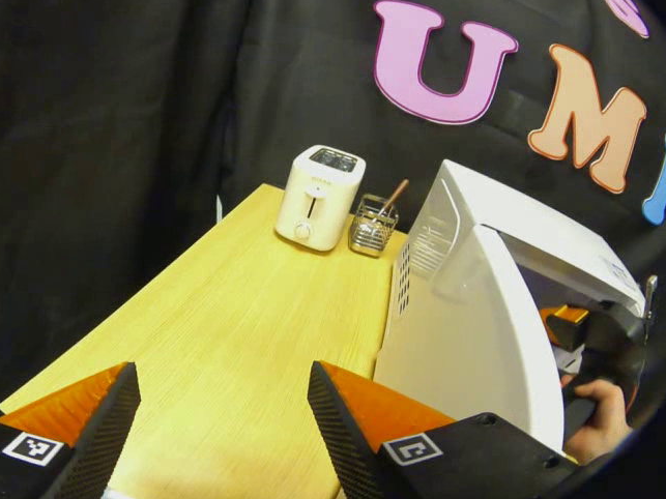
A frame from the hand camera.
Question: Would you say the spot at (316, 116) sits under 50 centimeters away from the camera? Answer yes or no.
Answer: No

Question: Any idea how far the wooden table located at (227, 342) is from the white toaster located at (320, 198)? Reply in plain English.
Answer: Around 31.5 centimeters, point to point.

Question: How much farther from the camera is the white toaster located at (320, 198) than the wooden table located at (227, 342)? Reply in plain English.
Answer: 18.3 centimeters more distance.

